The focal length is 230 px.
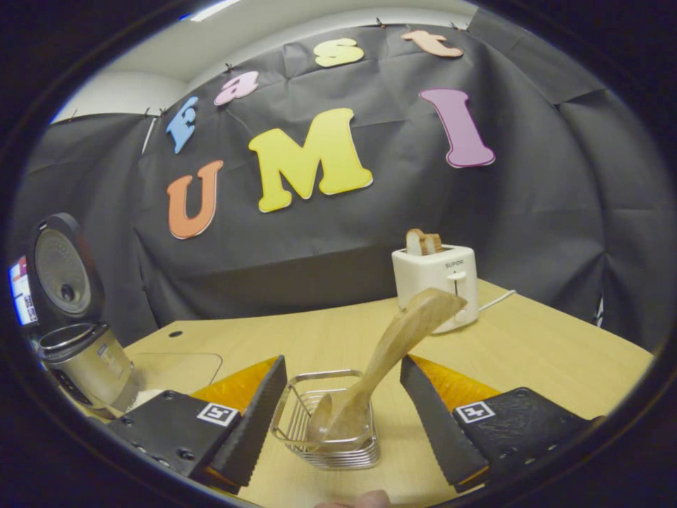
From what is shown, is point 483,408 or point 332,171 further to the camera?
point 332,171

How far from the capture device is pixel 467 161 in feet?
1.665

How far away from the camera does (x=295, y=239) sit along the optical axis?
645mm

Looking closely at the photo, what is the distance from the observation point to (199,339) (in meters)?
0.546

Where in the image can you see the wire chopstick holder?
(327, 427)

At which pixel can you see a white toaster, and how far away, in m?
[438,281], 0.378 m

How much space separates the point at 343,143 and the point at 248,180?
1.040ft

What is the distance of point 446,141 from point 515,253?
1.326 feet

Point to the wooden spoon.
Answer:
(394, 342)

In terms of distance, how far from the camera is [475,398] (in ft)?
0.233

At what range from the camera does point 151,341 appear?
544 millimetres

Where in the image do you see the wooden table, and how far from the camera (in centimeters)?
(525, 353), 24.2 centimeters

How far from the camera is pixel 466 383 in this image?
0.283 feet

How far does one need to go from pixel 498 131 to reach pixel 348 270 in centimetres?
66.1

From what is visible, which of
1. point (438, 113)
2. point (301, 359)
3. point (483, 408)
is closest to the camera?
point (483, 408)

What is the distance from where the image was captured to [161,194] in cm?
77.9

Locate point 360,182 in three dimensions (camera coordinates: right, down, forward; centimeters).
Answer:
(5.8, -21.5, 58.7)

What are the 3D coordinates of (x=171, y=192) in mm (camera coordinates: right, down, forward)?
(-703, -317, 764)

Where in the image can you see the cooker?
[87, 360]

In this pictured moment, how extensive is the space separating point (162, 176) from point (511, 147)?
133.8cm

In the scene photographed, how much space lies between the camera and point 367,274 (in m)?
0.630

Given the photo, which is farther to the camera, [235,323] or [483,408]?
[235,323]
